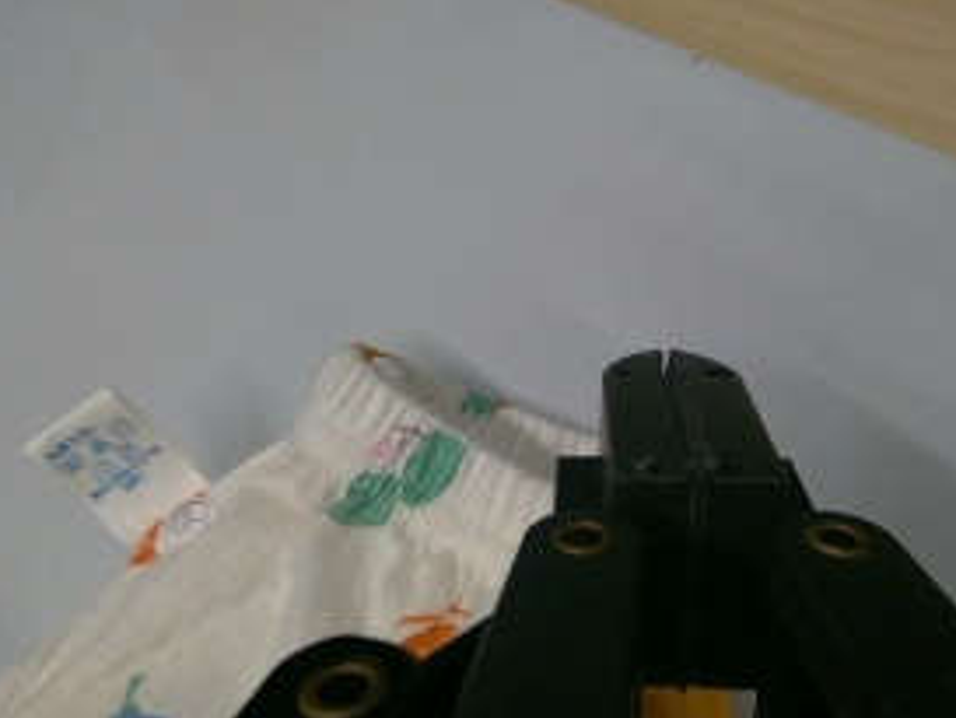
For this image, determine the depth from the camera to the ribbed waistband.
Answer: 0.142 m.
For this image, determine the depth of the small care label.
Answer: 0.161 m.
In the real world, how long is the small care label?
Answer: around 0.029 m
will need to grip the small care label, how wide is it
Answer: Probably around 0.021 m.
